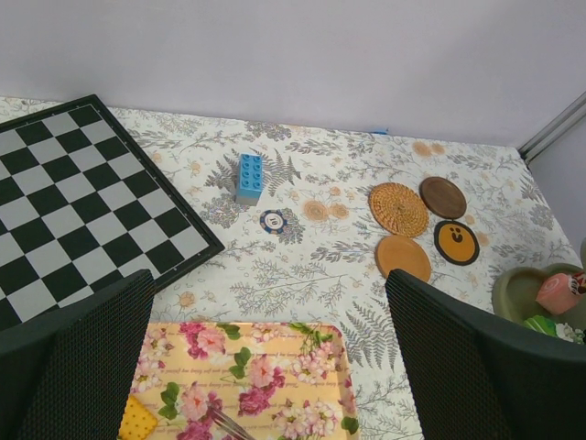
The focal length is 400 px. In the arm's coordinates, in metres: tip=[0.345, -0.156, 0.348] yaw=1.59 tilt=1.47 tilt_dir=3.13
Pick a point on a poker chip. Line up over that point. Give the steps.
Poker chip: at (271, 219)
Spot straight below the gripper: (190, 410)
Offset right in the picture: about 0.085 m
Offset up in the picture: about 0.259 m
Picture right, in the arm's axes = (cos(yaw), sin(yaw)) = (cos(1.59), sin(1.59)) = (-0.019, 1.000)
Picture up, in the arm's axes = (-sin(yaw), cos(yaw)) = (-1.000, -0.019)
Move = offset right * picture right + offset up * picture up = 0.085 * (-0.019, 1.000) + 0.259 * (-1.000, -0.019) = (-0.261, 0.080) m
New position = tip + move = (0.345, -0.156) + (-0.261, 0.080) = (0.084, -0.076) m
Length of the move = sqrt((-0.261)^2 + 0.080^2) = 0.273 m
Lined up to begin with (within 0.02 m)? 0.273 >= 0.02, so no
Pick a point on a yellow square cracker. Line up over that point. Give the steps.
Yellow square cracker: at (139, 422)
Spot straight below the gripper: (190, 410)
Offset right in the picture: about -0.049 m
Offset up in the picture: about -0.013 m
Picture right, in the arm's axes = (cos(yaw), sin(yaw)) = (cos(1.59), sin(1.59)) = (-0.019, 1.000)
Picture up, in the arm's axes = (-sin(yaw), cos(yaw)) = (-1.000, -0.019)
Move = offset right * picture right + offset up * picture up = -0.049 * (-0.019, 1.000) + (-0.013) * (-1.000, -0.019) = (0.014, -0.049) m
New position = tip + move = (0.345, -0.156) + (0.014, -0.049) = (0.359, -0.205) m
Length of the move = sqrt(0.014^2 + (-0.049)^2) = 0.051 m
Lined up to begin with (within 0.02 m)? 0.051 >= 0.02, so no
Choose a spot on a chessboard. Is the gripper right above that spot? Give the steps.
Chessboard: at (37, 210)
Spot straight below the gripper: (190, 410)
Offset right in the picture: about -0.209 m
Offset up in the picture: about 0.207 m
Picture right, in the arm's axes = (cos(yaw), sin(yaw)) = (cos(1.59), sin(1.59)) = (-0.019, 1.000)
Picture up, in the arm's axes = (-sin(yaw), cos(yaw)) = (-1.000, -0.019)
Move = offset right * picture right + offset up * picture up = -0.209 * (-0.019, 1.000) + 0.207 * (-1.000, -0.019) = (-0.203, -0.213) m
New position = tip + move = (0.345, -0.156) + (-0.203, -0.213) = (0.142, -0.369) m
Length of the move = sqrt((-0.203)^2 + (-0.213)^2) = 0.294 m
Lined up (within 0.02 m)? 0.294 >= 0.02, so no
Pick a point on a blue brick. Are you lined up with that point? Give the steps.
Blue brick: at (250, 165)
Spot straight below the gripper: (190, 410)
Offset right in the picture: about 0.042 m
Offset up in the picture: about 0.319 m
Picture right, in the arm's axes = (cos(yaw), sin(yaw)) = (cos(1.59), sin(1.59)) = (-0.019, 1.000)
Picture up, in the arm's axes = (-sin(yaw), cos(yaw)) = (-1.000, -0.019)
Move = offset right * picture right + offset up * picture up = 0.042 * (-0.019, 1.000) + 0.319 * (-1.000, -0.019) = (-0.320, 0.036) m
New position = tip + move = (0.345, -0.156) + (-0.320, 0.036) = (0.025, -0.120) m
Length of the move = sqrt((-0.320)^2 + 0.036^2) = 0.322 m
Lined up (within 0.02 m)? 0.322 >= 0.02, so no
